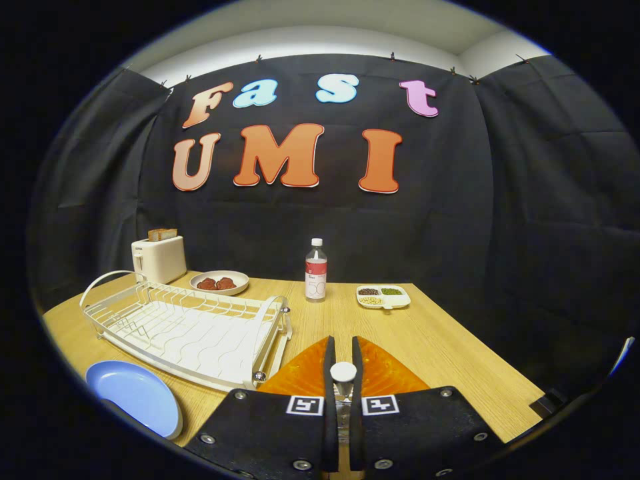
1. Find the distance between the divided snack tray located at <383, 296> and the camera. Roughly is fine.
57 cm
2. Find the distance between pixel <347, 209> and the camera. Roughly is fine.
78 cm
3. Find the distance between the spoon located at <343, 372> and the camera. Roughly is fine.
9 cm
